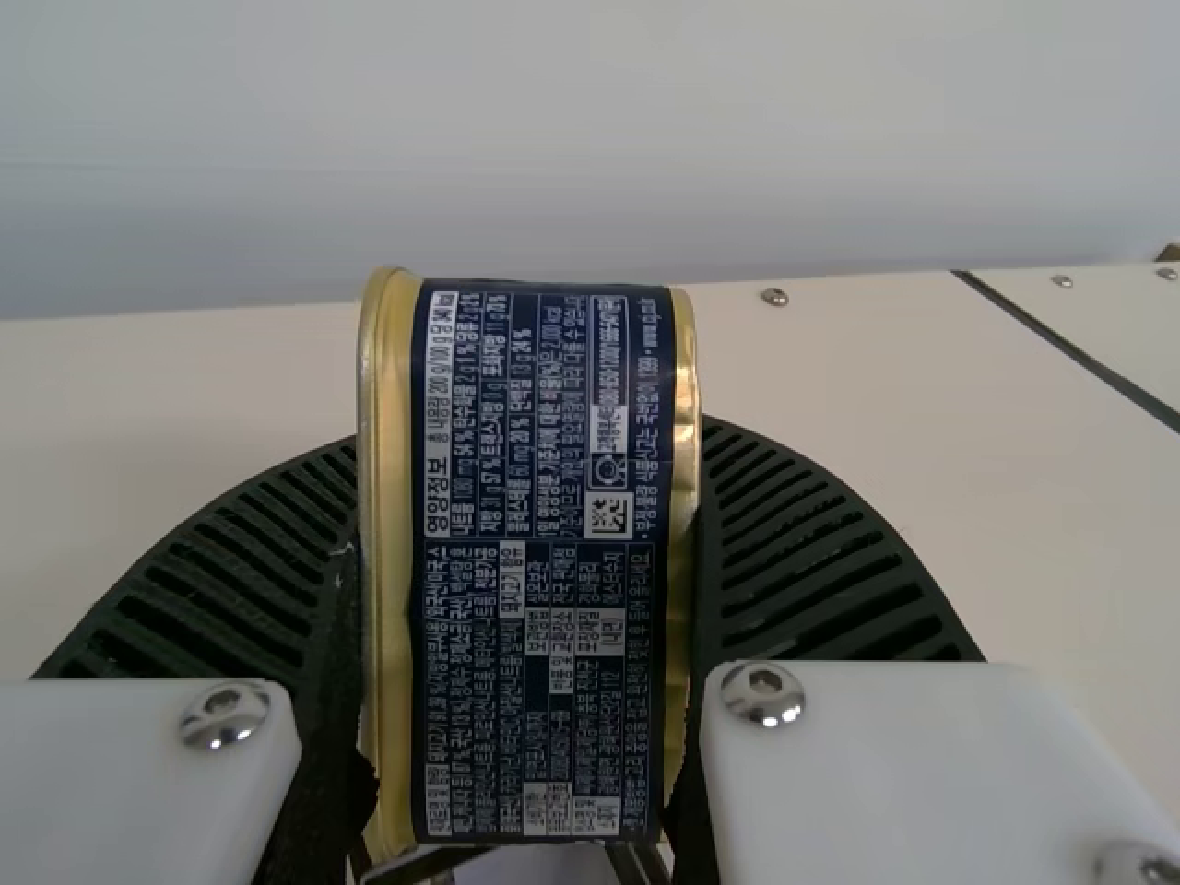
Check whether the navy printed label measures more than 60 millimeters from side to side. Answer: no
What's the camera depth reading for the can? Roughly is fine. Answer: 98 millimeters
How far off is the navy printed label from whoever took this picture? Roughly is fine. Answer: 99 millimeters
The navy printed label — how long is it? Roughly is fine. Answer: 80 millimeters
